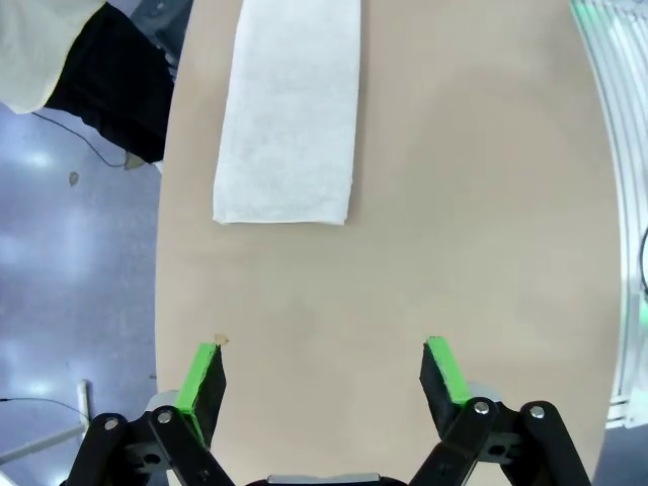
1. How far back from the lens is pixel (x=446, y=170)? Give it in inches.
approx. 15.5 inches
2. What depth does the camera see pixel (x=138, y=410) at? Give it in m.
approx. 1.456 metres
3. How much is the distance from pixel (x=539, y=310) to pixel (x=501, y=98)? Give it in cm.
approx. 25.4 centimetres
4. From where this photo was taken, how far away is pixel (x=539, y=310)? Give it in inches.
approx. 14.2 inches
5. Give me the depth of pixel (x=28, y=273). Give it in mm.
approx. 1672 millimetres
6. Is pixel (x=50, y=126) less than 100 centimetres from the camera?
nope
